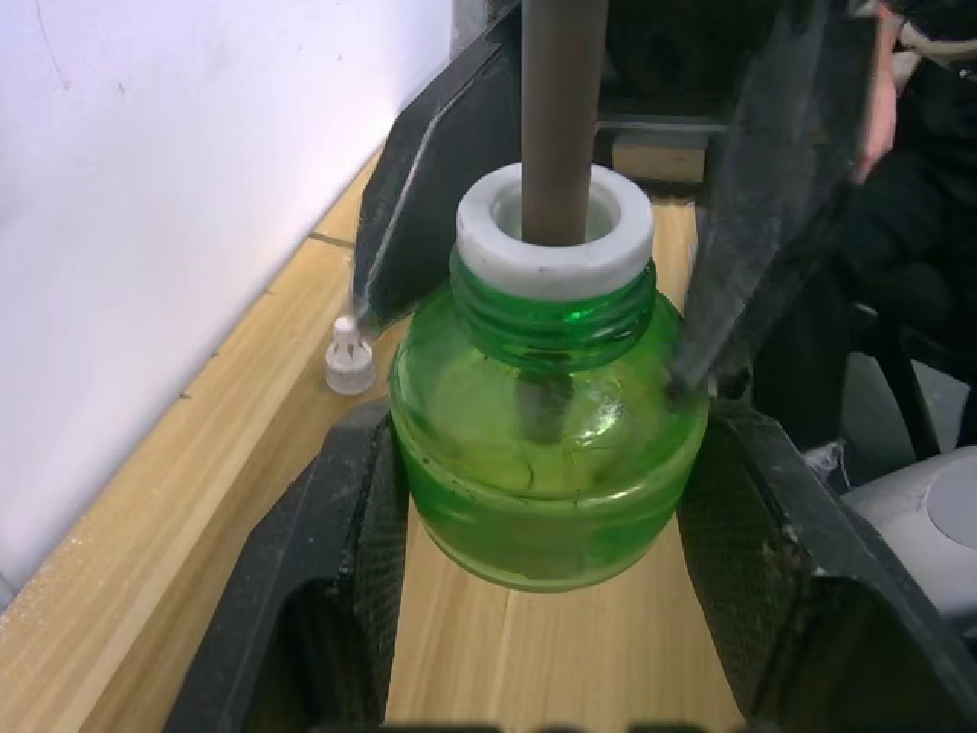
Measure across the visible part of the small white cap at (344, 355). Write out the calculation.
Physical size ≈ 2.5 cm
Opposite edges: (325, 355), (373, 355)
Size in pixels = 373 - 325 = 48 px
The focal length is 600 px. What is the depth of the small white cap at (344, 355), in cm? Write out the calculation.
Distance = focal length · physical size / size in pixels = 600 · 2.5 / 48 = 31.2 cm
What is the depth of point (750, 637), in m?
0.067
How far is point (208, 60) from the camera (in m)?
0.305
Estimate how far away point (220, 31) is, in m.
0.310
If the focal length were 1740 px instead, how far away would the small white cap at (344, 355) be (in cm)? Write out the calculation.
Distance = focal length · physical size / size in pixels = 1740 · 2.5 / 48 = 90.6 cm
